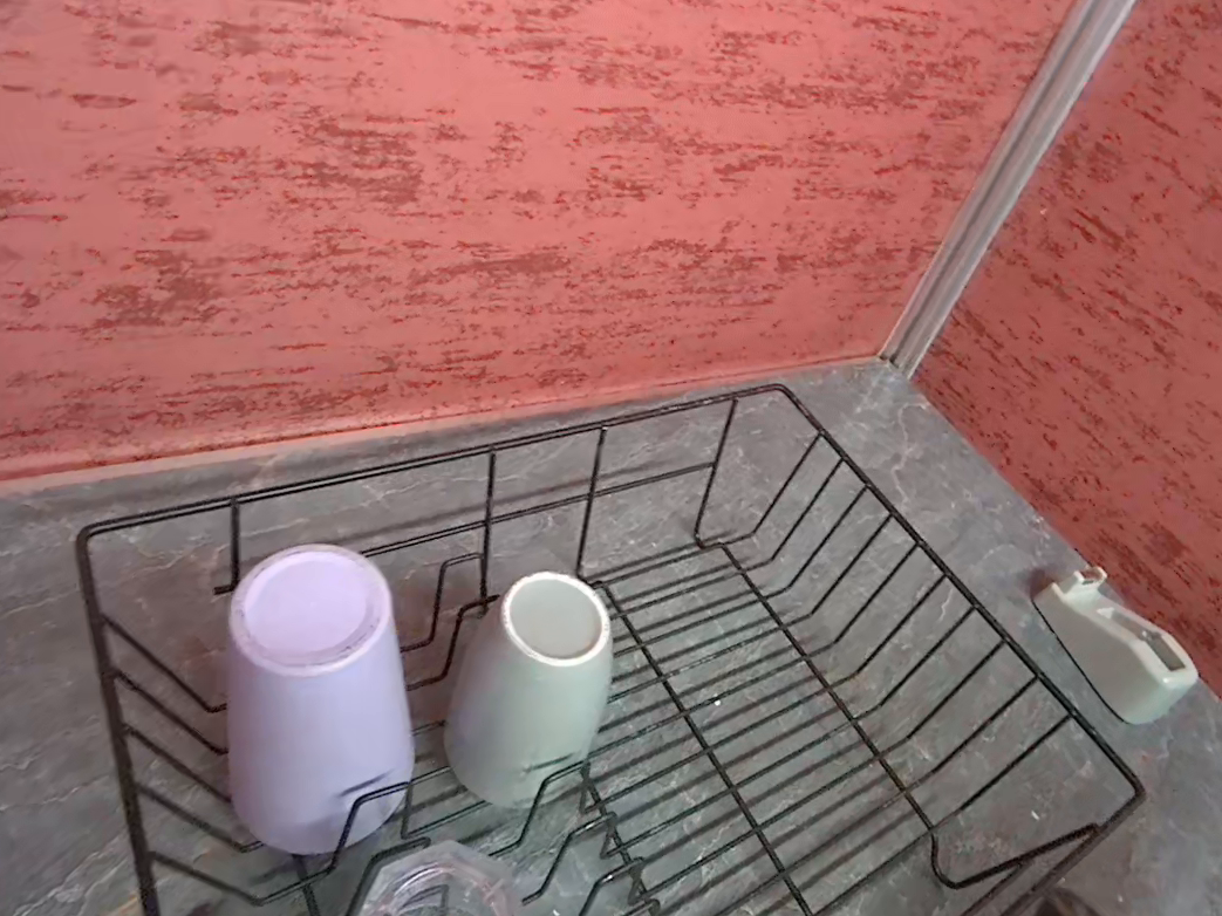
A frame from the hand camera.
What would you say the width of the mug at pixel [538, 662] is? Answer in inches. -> 2.9
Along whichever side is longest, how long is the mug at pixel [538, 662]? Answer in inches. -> 4.6
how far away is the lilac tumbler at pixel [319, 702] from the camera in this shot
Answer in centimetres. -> 30.9
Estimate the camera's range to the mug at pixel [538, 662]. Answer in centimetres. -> 35.6
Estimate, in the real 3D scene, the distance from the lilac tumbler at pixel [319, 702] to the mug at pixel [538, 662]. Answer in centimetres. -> 9.3
